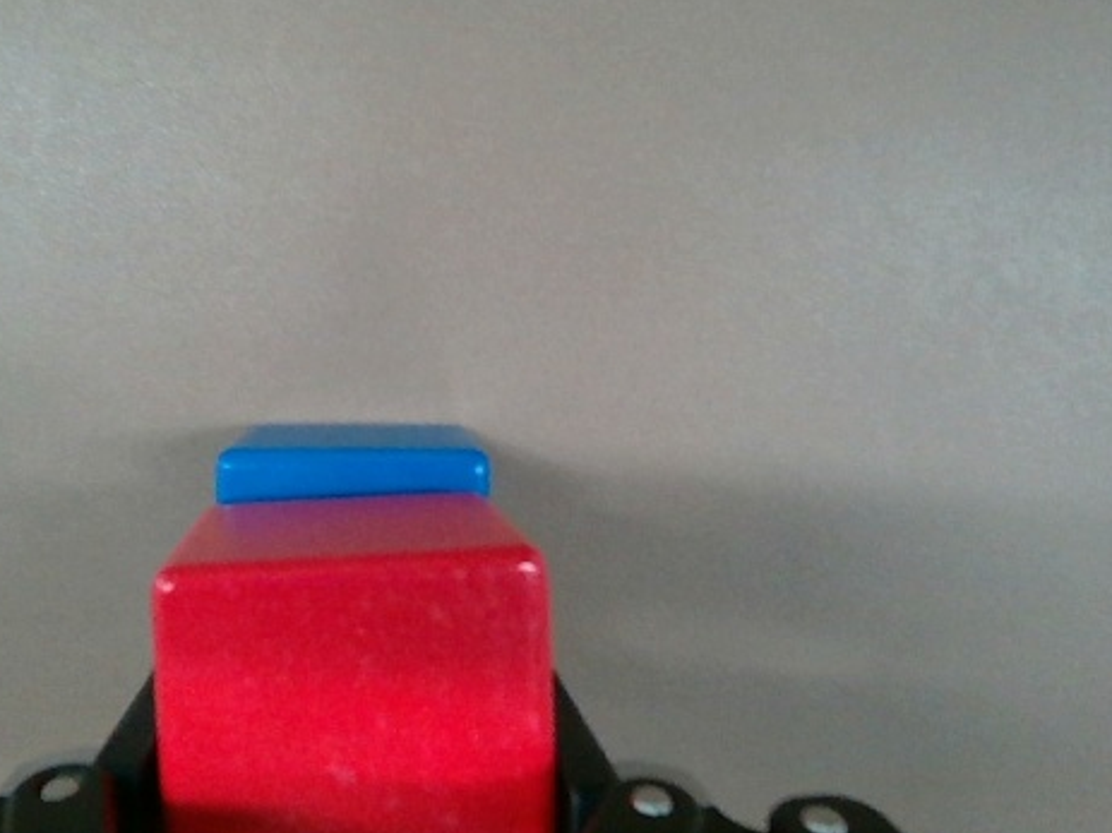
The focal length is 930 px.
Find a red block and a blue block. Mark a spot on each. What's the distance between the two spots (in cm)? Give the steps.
Red block: at (349, 733), depth ≈ 11.8 cm
Blue block: at (356, 464), depth ≈ 16.8 cm
Gap in the image plane ≈ 3.0 cm
Depth gap = 16.8 - 11.8 = 5.0 cm
Distance = sqrt(gap in the image plane^2 + depth gap^2) = sqrt(3.0^2 + 5.0^2) = 5.8 cm
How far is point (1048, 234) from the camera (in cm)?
22.2
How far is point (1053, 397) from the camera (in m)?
0.224
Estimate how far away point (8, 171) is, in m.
0.209
